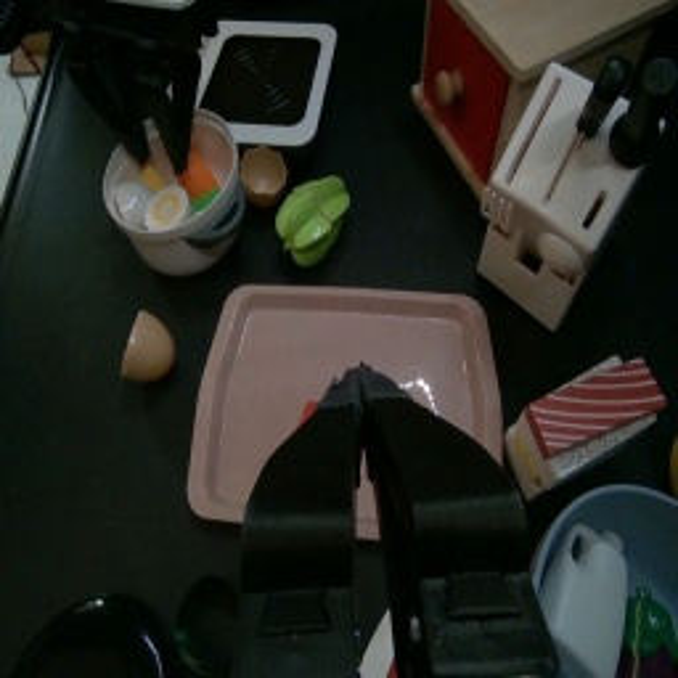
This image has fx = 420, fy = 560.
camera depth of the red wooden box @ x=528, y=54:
0.28 metres
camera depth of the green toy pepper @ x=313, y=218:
0.33 metres
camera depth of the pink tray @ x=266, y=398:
0.31 metres
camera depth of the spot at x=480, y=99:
0.33 metres
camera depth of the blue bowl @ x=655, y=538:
0.23 metres
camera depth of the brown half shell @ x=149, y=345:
0.30 metres
